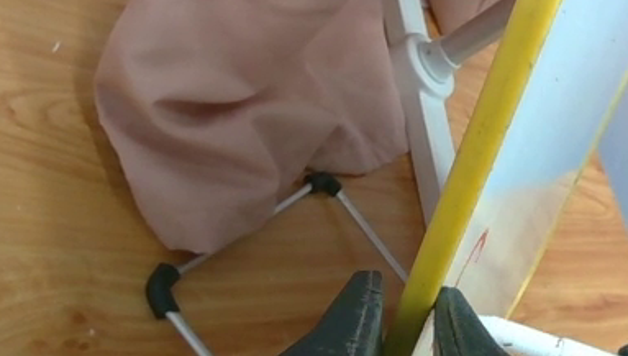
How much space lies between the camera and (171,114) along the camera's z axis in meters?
0.316

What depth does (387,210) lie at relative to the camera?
47.1 cm

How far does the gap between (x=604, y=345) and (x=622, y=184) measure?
32.4 centimetres

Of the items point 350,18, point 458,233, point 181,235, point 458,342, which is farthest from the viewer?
point 350,18

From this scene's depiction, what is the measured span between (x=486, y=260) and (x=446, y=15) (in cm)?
50.4

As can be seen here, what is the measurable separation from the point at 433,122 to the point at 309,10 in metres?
0.236

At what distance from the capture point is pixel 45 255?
29.4cm

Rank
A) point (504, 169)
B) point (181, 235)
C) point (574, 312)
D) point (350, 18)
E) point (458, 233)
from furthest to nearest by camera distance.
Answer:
point (574, 312), point (350, 18), point (181, 235), point (504, 169), point (458, 233)

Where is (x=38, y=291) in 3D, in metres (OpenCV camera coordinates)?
(-0.105, 0.044, 0.286)

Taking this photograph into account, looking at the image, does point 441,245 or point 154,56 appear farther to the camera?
point 154,56

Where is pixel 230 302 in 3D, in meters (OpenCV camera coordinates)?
(-0.039, 0.060, 0.348)

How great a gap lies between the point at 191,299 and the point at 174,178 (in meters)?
0.056

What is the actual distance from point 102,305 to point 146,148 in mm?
69

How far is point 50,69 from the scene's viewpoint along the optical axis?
334 mm

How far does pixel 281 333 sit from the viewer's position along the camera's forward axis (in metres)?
0.361

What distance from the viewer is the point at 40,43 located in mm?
337

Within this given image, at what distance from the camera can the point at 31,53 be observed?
0.332 metres

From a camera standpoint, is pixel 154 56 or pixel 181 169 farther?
pixel 181 169

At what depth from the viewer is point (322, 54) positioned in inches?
18.12

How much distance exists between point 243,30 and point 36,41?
3.81 inches

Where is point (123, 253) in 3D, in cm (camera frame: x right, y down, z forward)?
(-8.1, 3.3, 31.9)

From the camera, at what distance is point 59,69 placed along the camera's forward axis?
0.338 m

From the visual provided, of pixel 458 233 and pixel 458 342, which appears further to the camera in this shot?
pixel 458 233
